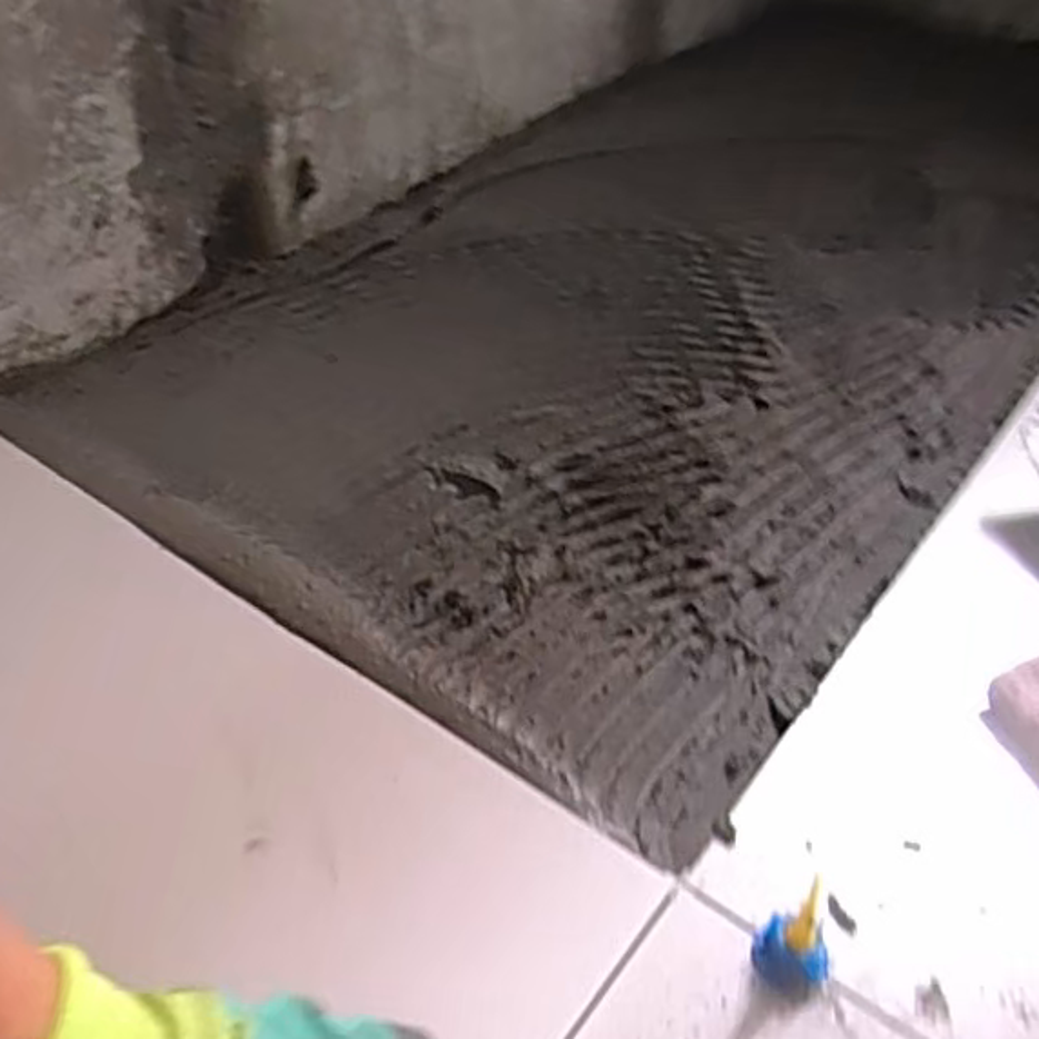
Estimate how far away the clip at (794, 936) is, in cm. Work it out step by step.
Edges: (813, 880), (823, 985)
Real span ≈ 4.7 cm
Span in pixels = √((823 − 813)² + (985 − 880)²) = 105 px
Focal length ≈ 1050 px
Depth = focal length × real span ÷ span in pixels = 1050 × 4.7 ÷ 105 = 47.0 cm
